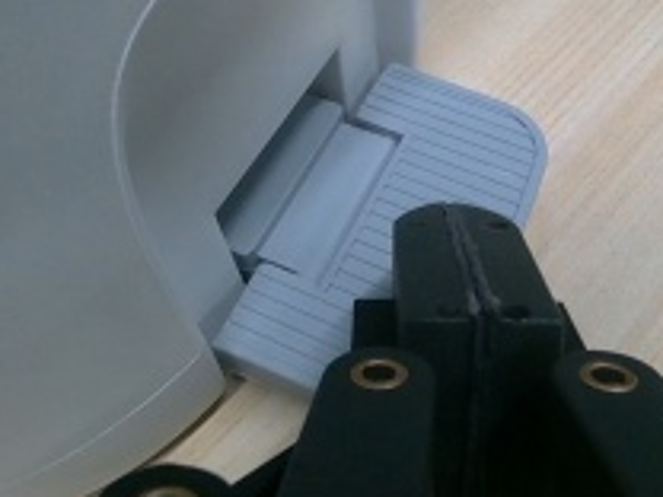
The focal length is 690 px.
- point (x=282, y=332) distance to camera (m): 0.115
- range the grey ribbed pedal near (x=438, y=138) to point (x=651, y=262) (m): 0.047
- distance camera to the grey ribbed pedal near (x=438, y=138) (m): 0.132
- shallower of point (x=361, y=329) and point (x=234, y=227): point (x=361, y=329)
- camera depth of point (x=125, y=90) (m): 0.072
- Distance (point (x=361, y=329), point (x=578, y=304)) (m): 0.055
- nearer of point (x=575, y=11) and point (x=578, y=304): point (x=578, y=304)
